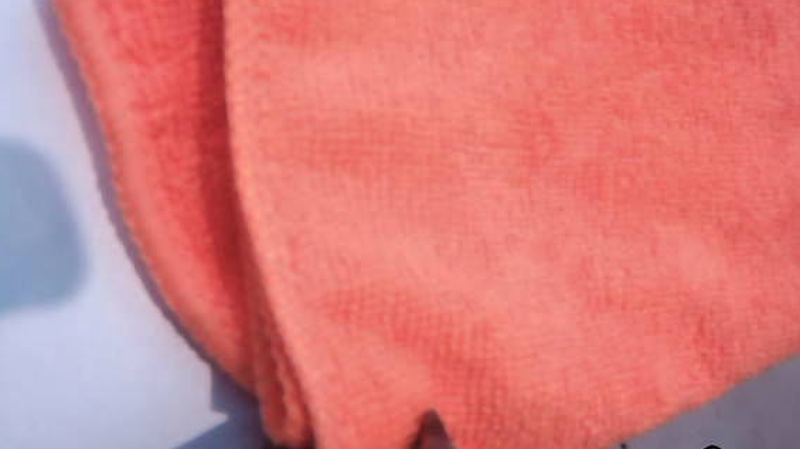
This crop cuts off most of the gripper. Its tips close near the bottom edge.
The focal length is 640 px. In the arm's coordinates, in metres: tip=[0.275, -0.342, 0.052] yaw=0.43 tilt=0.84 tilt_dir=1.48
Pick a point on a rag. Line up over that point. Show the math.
Rag: at (531, 150)
Going straight down, the gripper lands at: (366, 436)
Offset right in the picture ≈ 0.037 m
Offset up in the picture ≈ 0.049 m
Picture right, in the arm's axes = (cos(yaw), sin(yaw)) = (cos(0.43), sin(0.43)) = (0.909, 0.417)
Picture up, in the arm's axes = (-sin(yaw), cos(yaw)) = (-0.417, 0.909)
Move = offset right × picture right + offset up × picture up = 0.037 × (0.909, 0.417) + 0.049 × (-0.417, 0.909) = (0.013, 0.060) m
Goal = tip + move = (0.275, -0.342) + (0.013, 0.060) = (0.288, -0.282) m
Distance to move = √(0.013² + 0.060²) = 0.061 m
Lined up already (within 0.02 m)? 0.061 ≥ 0.02, so no
